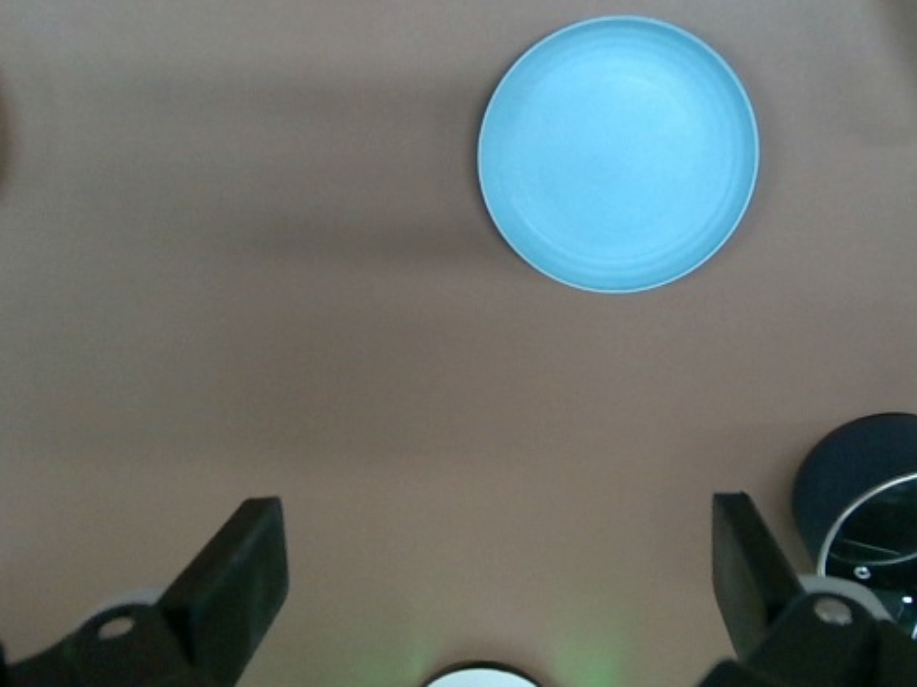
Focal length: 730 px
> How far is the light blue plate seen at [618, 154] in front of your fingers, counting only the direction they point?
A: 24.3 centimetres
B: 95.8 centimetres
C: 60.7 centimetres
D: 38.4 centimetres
D
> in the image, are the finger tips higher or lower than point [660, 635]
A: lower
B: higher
B
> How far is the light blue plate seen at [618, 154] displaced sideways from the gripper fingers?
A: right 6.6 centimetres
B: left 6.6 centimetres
A
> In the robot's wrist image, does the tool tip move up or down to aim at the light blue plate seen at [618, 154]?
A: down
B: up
B
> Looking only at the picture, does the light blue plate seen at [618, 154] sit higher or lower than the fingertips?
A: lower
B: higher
B
